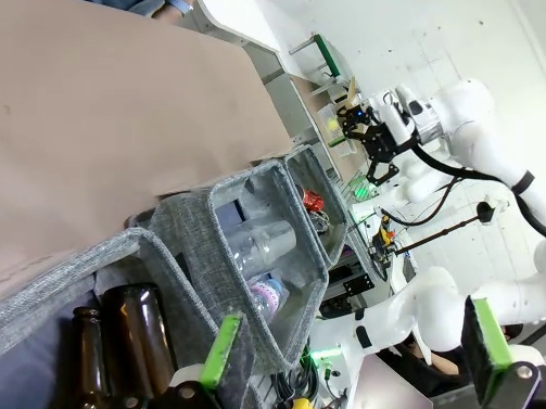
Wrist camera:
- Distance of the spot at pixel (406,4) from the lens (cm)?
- 299.2 cm or so.
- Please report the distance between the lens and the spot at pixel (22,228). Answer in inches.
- 11.8 in.
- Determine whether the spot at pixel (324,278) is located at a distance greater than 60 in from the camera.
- No.
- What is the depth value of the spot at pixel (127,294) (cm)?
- Around 31.2 cm.
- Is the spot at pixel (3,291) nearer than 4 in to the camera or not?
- No.
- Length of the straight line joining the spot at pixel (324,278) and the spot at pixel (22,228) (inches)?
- They're about 18.6 in apart.
